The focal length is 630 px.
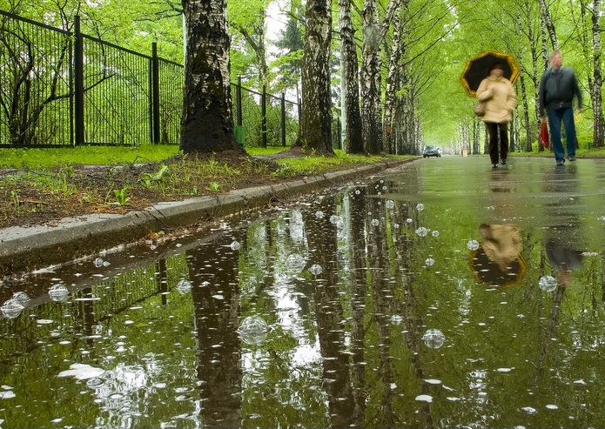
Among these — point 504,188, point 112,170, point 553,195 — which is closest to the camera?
point 112,170

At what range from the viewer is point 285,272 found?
3514 mm

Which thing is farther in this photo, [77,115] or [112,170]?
[77,115]

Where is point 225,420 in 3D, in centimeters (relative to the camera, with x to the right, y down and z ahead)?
(-19, 52, 158)

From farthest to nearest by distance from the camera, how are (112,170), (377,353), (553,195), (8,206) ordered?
(553,195), (112,170), (8,206), (377,353)

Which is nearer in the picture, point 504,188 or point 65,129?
point 504,188

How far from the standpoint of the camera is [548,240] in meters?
4.41

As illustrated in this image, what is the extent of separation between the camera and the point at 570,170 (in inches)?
536

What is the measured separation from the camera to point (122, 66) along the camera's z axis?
13.2 m

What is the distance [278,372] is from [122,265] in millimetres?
2084

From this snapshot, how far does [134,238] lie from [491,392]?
3.28m

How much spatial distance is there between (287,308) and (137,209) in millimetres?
2510

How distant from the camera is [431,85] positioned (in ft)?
185

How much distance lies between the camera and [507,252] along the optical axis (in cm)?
397

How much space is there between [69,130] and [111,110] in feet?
4.41

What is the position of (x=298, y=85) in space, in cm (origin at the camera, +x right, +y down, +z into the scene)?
(-35, -1025, 5027)

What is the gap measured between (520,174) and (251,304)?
11217mm

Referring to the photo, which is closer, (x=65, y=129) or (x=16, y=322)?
(x=16, y=322)

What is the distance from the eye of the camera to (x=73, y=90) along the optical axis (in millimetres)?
11596

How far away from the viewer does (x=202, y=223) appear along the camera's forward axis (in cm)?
553

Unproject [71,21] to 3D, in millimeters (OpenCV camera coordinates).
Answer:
(-7693, -6444, 20973)

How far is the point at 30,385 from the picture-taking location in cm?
183

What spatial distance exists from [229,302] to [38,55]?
9547 mm
